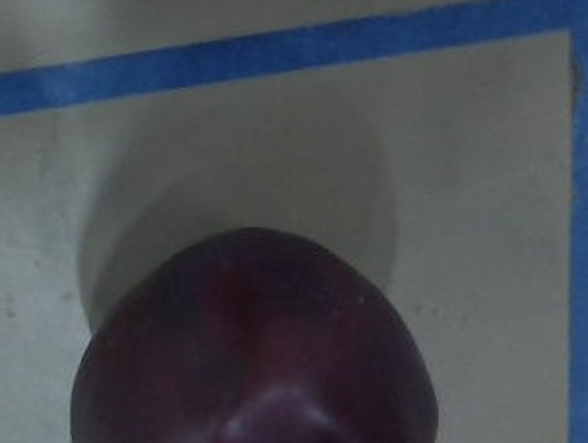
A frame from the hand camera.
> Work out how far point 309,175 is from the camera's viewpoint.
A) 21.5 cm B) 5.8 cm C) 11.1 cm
A)
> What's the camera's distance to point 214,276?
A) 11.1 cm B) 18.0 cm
B)
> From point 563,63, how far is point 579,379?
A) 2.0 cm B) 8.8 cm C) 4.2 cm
B)
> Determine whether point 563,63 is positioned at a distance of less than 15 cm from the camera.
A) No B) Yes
A)
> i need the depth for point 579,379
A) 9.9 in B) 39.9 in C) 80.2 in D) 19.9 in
A)
